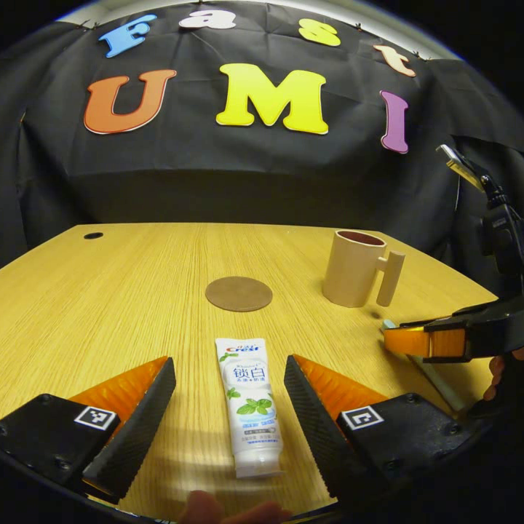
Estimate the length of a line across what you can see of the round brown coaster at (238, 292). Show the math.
Real span ≈ 9.2 cm
Edge pixels: (205, 294), (272, 294)
Apparent span = 272 - 205 = 67 px
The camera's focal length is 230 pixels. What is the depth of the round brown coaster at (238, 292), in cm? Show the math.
Distance from the camera = focal length · real span / apparent span = 230 · 9.2 / 67 = 31.6 cm
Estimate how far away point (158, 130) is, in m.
0.529
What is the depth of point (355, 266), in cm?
26.3
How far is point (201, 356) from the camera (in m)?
0.208
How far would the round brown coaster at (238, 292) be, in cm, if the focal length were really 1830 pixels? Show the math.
Distance from the camera = focal length · real span / apparent span = 1830 · 9.2 / 67 = 251.3 cm
